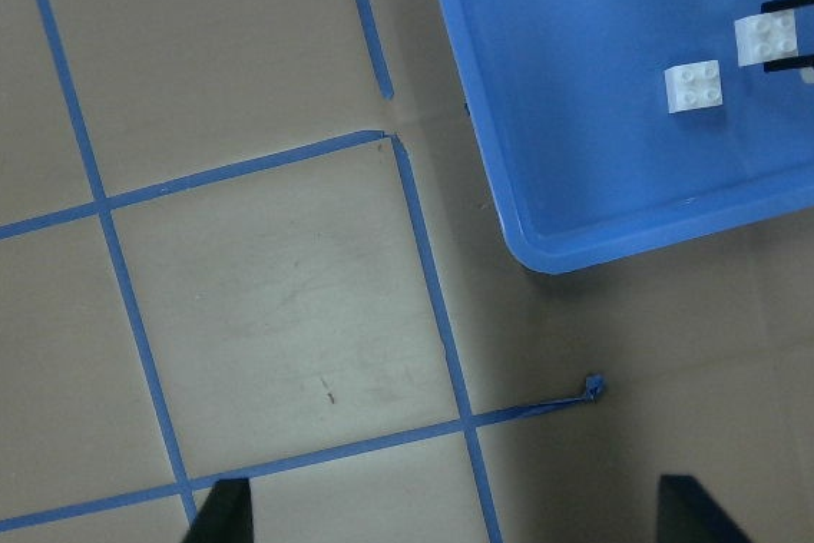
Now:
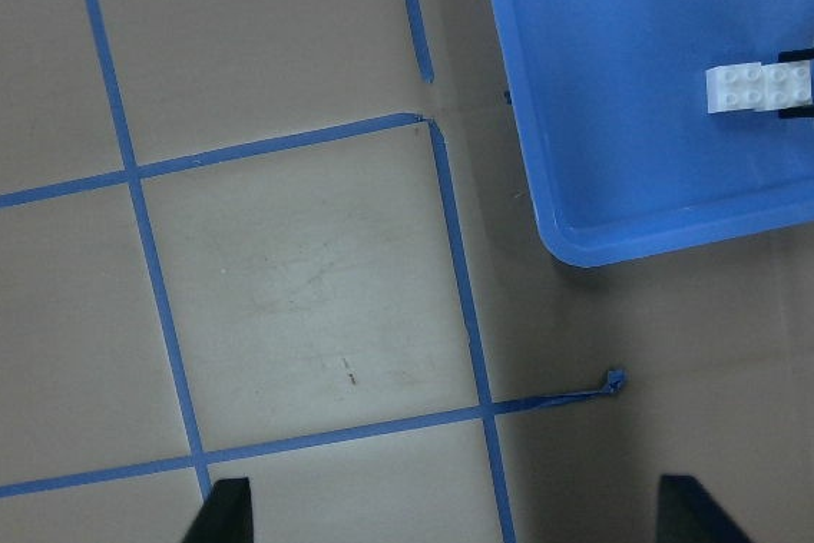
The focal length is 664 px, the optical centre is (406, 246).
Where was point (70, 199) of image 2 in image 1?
[43, 234]
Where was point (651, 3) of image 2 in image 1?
[604, 7]
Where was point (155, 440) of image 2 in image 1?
[139, 470]
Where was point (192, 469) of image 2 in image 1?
[178, 496]
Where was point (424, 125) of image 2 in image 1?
[387, 141]
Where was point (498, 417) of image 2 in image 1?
[479, 429]
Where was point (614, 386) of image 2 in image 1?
[593, 392]
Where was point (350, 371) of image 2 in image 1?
[329, 391]
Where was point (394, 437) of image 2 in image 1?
[377, 455]
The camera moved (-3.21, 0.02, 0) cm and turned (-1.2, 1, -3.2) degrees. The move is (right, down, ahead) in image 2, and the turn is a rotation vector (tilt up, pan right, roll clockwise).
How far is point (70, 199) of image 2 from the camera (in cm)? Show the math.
Same point in image 1: (43, 234)
Lens distortion: small
With the camera's turn undone = (43, 234) rotated by (1.2, -1, 3.2) degrees = (29, 199)
Shift in x = 29 − 70 = -41 px
Pixels from centre = 29 − 406 = -377 px
Depth = (focal length × move right − pixels from centre × move ahead) / shift = (664 × (-3.21) − (-377) × 0) / (-41) = (-2131.44 − 0) / (-41) = -2131.44 / (-41) = 52.0 cm
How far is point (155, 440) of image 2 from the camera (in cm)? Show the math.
Same point in image 1: (139, 470)
Lens distortion: small
With the camera's turn undone = (139, 470) rotated by (1.2, -1, 3.2) degrees = (116, 441)
Shift in x = 116 − 155 = -39 px
Pixels from centre = 116 − 406 = -290 px
Depth = (focal length × move right − pixels from centre × move ahead) / shift = (664 × (-3.21) − (-290) × 0) / (-39) = (-2131.44 − 0) / (-39) = -2131.44 / (-39) = 54.7 cm
